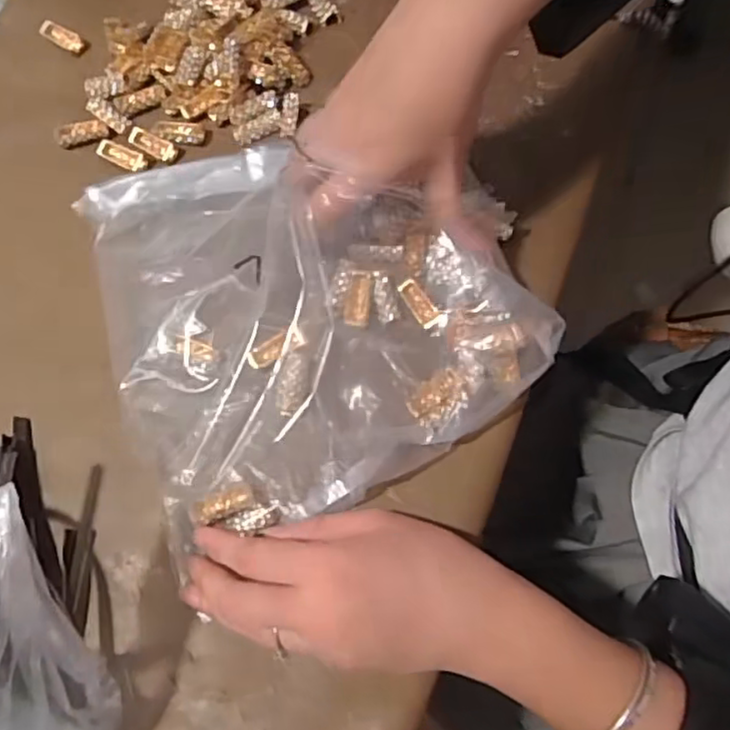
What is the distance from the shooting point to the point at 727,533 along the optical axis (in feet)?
1.250

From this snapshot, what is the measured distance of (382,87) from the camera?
12.85 inches

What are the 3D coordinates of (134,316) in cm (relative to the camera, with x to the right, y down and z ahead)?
(-13.4, -2.8, 38.3)

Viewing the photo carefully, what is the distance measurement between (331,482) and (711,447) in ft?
0.775

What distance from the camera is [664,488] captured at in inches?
18.02

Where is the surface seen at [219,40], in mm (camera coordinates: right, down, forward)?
(-105, -235, 478)

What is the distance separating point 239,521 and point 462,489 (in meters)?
0.125

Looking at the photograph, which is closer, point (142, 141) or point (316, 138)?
point (316, 138)

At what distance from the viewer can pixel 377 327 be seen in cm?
40.7

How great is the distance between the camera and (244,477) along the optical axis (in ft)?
1.239

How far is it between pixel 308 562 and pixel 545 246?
0.821ft

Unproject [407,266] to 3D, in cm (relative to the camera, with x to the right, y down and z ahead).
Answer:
(2.7, -6.3, 41.9)

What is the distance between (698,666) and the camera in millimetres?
339

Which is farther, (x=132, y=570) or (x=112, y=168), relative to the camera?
(x=112, y=168)

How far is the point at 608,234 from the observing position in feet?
4.147

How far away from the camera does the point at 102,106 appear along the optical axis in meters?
0.468

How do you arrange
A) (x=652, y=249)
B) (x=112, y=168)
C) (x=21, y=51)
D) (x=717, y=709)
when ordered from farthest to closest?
1. (x=652, y=249)
2. (x=21, y=51)
3. (x=112, y=168)
4. (x=717, y=709)

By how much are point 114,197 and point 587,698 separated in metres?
0.394

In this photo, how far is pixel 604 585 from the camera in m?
0.488

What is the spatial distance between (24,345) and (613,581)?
1.405ft

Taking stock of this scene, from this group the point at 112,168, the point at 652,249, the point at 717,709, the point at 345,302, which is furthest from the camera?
the point at 652,249

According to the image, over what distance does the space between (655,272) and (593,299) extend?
0.117m

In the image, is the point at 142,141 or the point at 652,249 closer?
the point at 142,141
